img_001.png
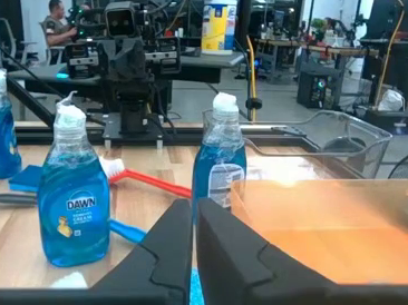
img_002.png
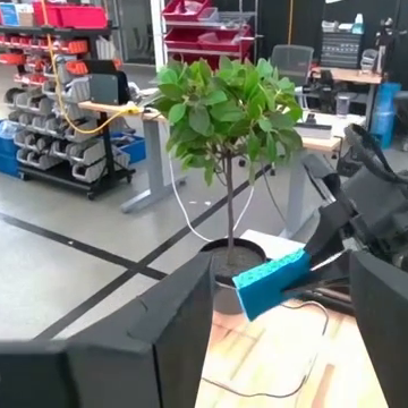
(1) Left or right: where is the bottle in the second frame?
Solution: right
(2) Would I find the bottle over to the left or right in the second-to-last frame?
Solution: left
